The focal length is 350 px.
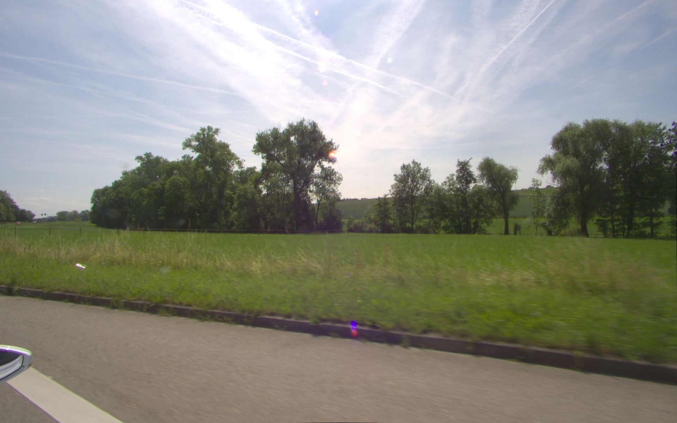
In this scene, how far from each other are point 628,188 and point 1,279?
70.8m

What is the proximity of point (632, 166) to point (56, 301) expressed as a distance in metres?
79.2

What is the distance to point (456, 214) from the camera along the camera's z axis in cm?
7136

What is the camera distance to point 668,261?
18.5 m

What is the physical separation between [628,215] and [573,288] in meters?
65.0

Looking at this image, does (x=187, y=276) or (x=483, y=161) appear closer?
(x=187, y=276)

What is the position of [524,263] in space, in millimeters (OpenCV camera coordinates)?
(9103, 2153, 16992)

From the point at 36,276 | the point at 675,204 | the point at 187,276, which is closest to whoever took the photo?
the point at 187,276

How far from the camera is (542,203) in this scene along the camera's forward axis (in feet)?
214

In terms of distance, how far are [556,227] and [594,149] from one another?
13435 millimetres

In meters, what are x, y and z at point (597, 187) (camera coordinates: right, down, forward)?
(41.92, -4.71, 56.10)

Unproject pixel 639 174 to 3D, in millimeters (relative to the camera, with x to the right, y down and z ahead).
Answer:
(47176, -6573, 54295)

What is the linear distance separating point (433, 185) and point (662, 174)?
37456 mm

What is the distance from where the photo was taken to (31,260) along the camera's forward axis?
10448 millimetres

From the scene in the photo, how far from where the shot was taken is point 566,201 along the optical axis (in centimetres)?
5876

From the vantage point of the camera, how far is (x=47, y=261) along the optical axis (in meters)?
10.5

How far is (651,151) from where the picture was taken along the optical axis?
173 ft

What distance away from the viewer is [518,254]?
73.9 feet

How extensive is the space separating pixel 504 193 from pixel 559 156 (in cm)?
1179

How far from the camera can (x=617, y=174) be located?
56216mm

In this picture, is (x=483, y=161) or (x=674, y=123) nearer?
(x=674, y=123)

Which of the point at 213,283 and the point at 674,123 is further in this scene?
the point at 674,123

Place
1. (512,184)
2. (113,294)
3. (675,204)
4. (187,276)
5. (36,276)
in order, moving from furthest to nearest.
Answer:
(512,184) → (675,204) → (36,276) → (187,276) → (113,294)
